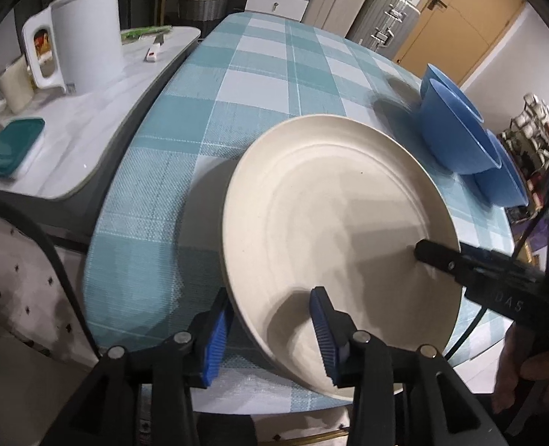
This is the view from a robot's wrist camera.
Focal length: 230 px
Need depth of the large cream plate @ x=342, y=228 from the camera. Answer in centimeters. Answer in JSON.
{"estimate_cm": 15.8}
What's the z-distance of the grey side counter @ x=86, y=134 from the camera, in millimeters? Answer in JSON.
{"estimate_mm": 240}
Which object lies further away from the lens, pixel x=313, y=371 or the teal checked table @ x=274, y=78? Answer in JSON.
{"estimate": "teal checked table @ x=274, y=78"}
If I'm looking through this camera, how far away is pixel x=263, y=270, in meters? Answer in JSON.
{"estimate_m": 0.125}
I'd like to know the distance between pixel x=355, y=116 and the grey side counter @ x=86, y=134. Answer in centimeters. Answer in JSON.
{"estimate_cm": 37.9}
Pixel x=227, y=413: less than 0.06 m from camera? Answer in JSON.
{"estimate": false}
